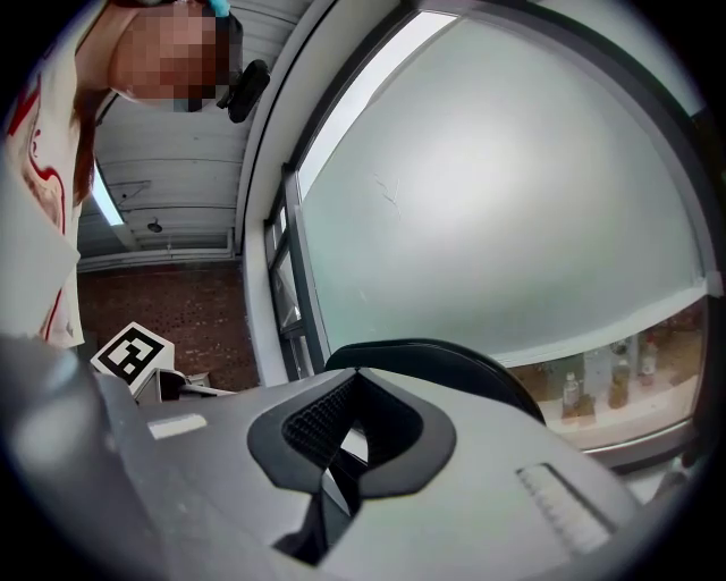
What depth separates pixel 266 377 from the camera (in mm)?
1496

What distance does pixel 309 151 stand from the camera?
1.199 meters

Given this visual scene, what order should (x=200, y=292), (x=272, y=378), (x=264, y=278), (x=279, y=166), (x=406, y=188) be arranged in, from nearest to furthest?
(x=406, y=188) < (x=279, y=166) < (x=272, y=378) < (x=264, y=278) < (x=200, y=292)

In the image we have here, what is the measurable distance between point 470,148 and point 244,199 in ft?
7.102

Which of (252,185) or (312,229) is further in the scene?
(252,185)

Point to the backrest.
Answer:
[437,367]

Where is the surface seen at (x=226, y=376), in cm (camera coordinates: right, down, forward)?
(-197.6, 133.8, 197.5)

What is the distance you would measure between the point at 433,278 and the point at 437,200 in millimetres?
242

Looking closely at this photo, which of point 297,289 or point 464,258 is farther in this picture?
point 297,289

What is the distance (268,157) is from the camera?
119.6cm

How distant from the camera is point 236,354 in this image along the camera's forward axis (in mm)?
2177

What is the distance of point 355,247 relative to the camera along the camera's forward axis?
30.83 inches

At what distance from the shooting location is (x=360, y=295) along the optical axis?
0.788 metres

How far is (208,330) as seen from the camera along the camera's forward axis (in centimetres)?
200.6

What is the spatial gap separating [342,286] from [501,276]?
70.5 cm

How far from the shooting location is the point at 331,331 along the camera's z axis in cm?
102.5

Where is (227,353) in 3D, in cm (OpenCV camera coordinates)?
(-199.1, 101.8, 209.5)

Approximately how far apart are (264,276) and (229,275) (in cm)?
121.2
